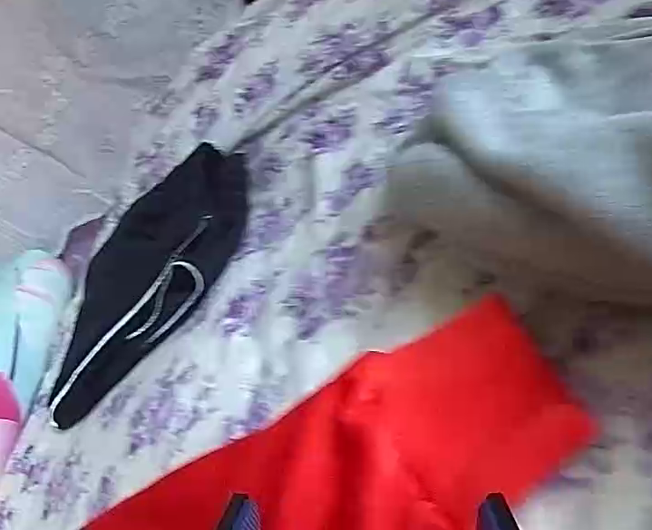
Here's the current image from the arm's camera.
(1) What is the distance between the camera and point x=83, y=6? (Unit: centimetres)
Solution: Depth: 59.3 cm.
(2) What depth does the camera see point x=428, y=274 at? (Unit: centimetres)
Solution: It's 24.1 cm away.
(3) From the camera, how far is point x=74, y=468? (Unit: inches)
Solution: Roughly 16.3 in.
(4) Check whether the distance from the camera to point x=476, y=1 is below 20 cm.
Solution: no
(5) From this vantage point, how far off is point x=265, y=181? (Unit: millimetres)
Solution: Looks like 495 mm.
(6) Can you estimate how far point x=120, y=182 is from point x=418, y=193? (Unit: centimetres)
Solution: Approximately 64.4 cm.
